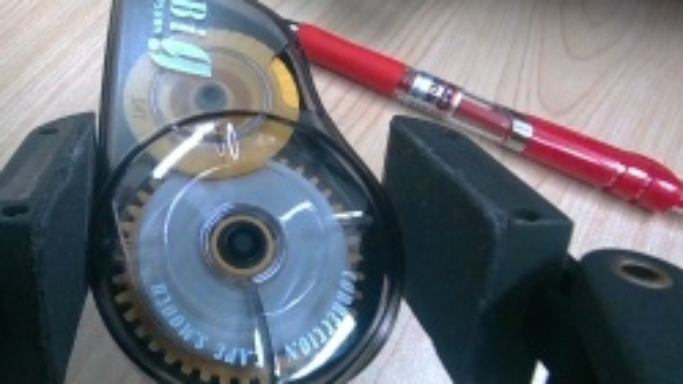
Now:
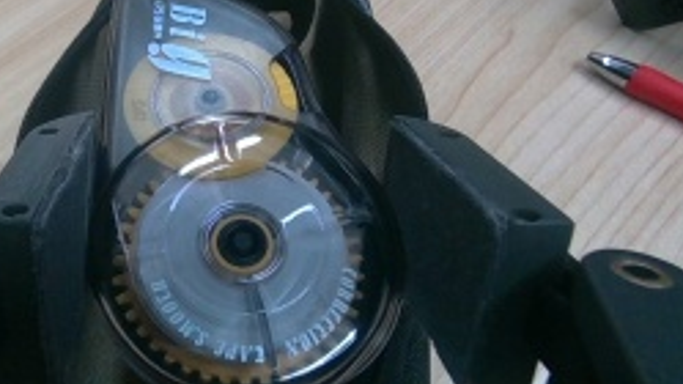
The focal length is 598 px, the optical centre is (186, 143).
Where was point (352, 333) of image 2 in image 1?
moved
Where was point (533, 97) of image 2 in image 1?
hidden
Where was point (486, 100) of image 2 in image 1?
hidden
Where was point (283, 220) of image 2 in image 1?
moved
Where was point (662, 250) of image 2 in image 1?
hidden
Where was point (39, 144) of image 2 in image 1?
on the gripper
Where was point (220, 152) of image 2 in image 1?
moved
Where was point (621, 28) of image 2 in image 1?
out of view
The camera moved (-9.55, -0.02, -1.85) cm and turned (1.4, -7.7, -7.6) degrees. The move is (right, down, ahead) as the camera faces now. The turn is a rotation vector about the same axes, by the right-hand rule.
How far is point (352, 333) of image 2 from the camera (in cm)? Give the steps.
Match in image 1: it moved, so can't triangulate
Depth by eye ≈ 8.5 cm
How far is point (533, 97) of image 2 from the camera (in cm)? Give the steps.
Match in image 1: hidden, so can't triangulate
Depth by eye ≈ 22.5 cm
